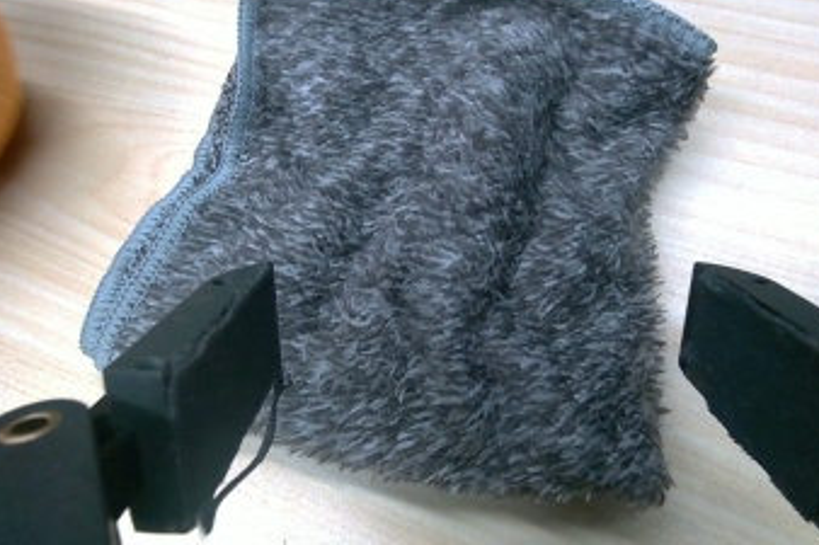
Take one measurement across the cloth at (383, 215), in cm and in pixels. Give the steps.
Real span: about 13.9 cm
Edge pixels: (172, 193), (656, 245)
Span in the image = sqrt((656 - 172)^2 + (245 - 193)^2) = 487 px
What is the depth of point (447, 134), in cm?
14.1
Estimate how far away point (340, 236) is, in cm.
14.0
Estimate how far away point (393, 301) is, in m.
0.125
